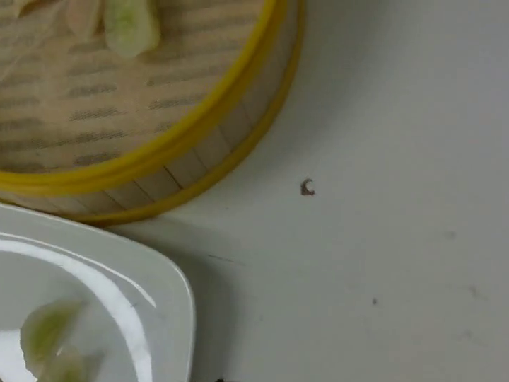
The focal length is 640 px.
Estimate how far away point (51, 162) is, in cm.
36.4
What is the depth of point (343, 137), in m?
0.387
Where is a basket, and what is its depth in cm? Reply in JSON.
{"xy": [100, 136], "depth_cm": 36.0}
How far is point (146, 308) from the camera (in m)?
0.384
